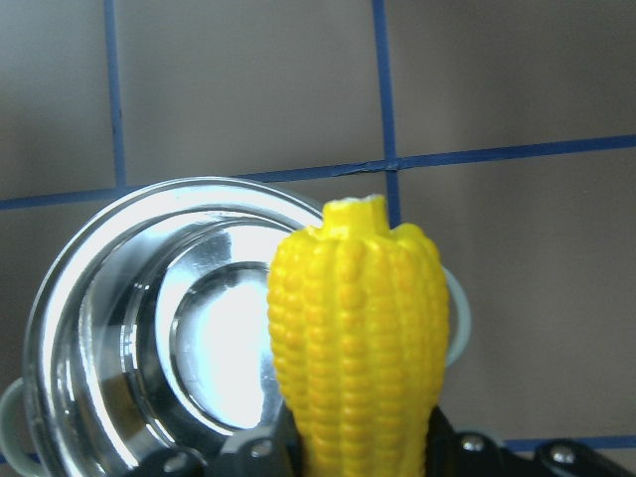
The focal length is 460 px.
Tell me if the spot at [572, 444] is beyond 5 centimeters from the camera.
yep
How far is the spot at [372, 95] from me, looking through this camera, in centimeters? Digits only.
38.9
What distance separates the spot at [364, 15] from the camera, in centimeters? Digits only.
39.1
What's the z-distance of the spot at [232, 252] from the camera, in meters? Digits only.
0.359
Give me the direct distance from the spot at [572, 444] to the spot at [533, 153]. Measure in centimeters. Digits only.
30.7
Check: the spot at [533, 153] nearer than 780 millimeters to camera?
yep
